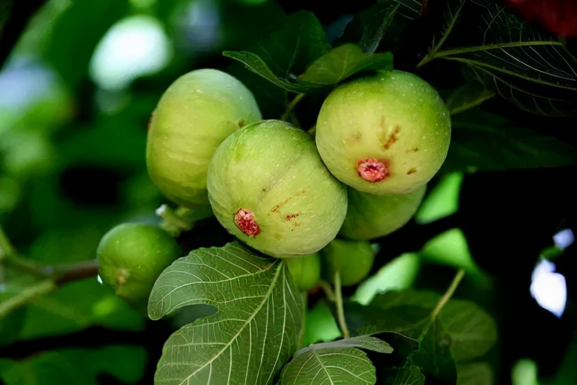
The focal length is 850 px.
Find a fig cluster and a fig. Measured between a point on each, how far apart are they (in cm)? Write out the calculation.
Fig cluster: pixel (301, 166), depth: about 28.1 cm
Fig: pixel (194, 131), depth: about 30.5 cm
Gap in the image plane: about 4.0 cm
Depth gap = 30.5 - 28.1 = 2.4 cm
Straight-line distance = sqrt(gap in the image plane^2 + depth gap^2) = sqrt(4.0^2 + 2.4^2) = 4.7 cm
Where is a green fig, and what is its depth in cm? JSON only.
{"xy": [275, 191], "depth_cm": 27.7}
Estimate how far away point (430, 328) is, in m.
0.347
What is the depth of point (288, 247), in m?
0.289
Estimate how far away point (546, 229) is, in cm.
37.8
